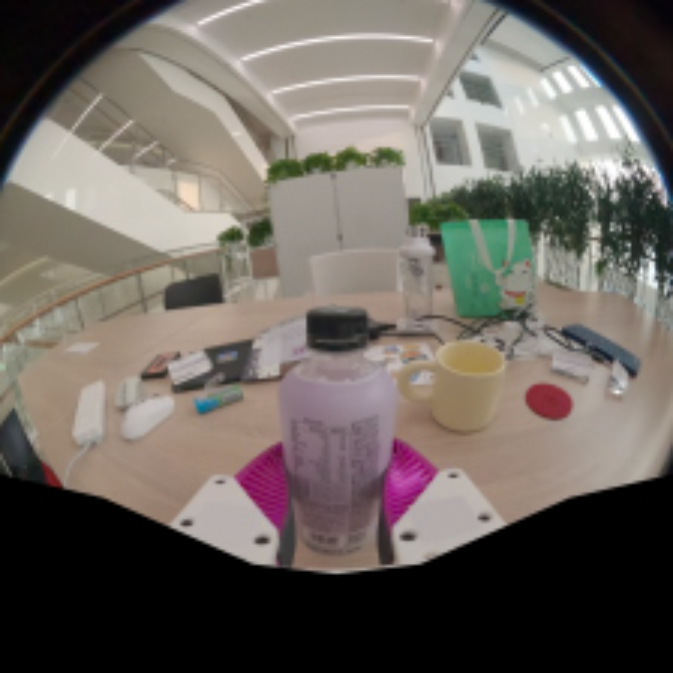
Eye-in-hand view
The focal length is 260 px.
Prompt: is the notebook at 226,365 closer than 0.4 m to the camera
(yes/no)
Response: no

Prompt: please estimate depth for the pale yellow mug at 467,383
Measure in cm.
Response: about 26.0 cm

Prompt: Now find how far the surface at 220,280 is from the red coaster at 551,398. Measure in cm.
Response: about 168.7 cm

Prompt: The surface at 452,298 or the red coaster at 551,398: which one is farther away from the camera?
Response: the surface at 452,298

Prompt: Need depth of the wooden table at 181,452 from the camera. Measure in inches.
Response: about 11.1 in

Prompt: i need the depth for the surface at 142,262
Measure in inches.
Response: about 120.7 in

